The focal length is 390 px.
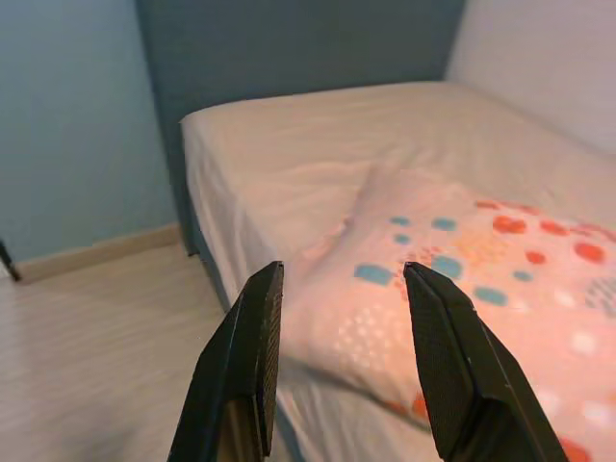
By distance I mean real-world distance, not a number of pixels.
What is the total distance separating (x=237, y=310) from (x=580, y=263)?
42.1 centimetres

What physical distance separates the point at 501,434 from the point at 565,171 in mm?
934

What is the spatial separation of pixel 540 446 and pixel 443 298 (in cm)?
3.4

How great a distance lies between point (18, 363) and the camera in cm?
88.4

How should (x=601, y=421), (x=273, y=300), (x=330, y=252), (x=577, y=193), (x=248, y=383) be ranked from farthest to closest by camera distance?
(x=577, y=193)
(x=330, y=252)
(x=601, y=421)
(x=273, y=300)
(x=248, y=383)

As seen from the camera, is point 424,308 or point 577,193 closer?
point 424,308

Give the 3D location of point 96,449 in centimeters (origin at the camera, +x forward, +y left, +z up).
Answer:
(79.0, 43.1, -45.7)

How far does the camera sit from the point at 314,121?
87.8 cm

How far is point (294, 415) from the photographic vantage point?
53.8 centimetres

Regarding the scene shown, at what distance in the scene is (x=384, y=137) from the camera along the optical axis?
0.865m

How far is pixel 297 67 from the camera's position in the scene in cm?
92.9

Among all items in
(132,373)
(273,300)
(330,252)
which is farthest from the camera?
(132,373)

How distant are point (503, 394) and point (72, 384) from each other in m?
1.022

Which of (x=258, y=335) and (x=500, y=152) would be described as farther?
(x=500, y=152)

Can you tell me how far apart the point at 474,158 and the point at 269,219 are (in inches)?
19.55

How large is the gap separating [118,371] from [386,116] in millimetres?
859

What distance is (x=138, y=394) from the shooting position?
85.4 centimetres

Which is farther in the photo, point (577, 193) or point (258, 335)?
point (577, 193)

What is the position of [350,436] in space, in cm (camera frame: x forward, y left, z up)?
(40.9, -4.5, -22.3)

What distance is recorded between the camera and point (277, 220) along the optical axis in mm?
613

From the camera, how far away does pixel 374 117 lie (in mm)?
925

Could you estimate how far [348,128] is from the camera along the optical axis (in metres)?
0.875

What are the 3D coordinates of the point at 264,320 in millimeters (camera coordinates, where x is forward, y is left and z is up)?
(82, 9, -20)
